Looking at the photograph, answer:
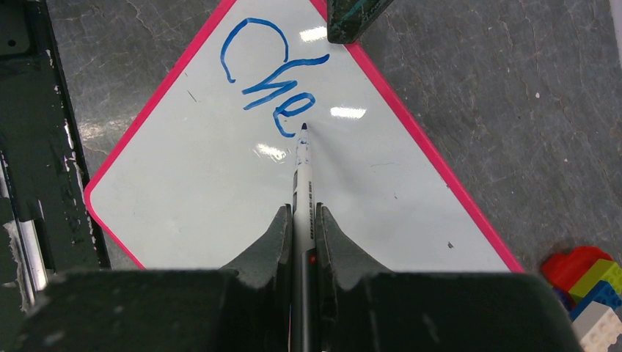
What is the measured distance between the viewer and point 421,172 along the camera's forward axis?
171 mm

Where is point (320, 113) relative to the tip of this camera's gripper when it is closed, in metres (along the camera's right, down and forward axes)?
(0.008, -0.052, 0.027)

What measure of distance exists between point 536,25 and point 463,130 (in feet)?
0.61

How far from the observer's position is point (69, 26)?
313 mm

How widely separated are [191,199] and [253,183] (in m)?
0.06

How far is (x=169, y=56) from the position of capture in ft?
1.08

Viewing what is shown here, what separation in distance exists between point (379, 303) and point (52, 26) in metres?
0.41

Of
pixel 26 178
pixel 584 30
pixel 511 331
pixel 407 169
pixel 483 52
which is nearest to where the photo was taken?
pixel 511 331

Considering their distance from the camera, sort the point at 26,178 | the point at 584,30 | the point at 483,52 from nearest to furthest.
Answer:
1. the point at 26,178
2. the point at 483,52
3. the point at 584,30

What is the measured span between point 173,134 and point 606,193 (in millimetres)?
562

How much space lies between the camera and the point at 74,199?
312 mm

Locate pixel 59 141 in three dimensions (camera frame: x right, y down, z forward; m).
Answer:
(-0.246, -0.035, 0.309)

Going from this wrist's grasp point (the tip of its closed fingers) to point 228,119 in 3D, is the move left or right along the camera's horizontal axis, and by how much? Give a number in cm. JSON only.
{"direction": "left", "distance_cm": 4.9}

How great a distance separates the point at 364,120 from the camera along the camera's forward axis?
0.558 feet

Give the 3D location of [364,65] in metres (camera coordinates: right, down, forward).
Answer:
(0.028, -0.056, 0.160)

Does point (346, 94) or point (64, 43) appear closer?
point (346, 94)

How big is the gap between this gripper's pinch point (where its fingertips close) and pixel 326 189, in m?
0.05

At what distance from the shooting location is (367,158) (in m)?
0.18

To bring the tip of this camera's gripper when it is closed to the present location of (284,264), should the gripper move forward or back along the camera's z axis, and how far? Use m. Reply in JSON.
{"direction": "back", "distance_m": 0.066}

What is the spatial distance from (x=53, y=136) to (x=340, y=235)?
1.103ft

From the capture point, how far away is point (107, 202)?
275 mm

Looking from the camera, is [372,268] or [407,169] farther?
[407,169]

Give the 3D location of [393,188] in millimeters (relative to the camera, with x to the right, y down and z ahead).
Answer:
(48, 7, 180)

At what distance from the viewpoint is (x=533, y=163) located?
42.0 centimetres

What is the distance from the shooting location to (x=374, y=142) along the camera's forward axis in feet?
0.57

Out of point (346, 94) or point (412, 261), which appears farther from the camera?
point (412, 261)

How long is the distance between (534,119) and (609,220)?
18.6cm
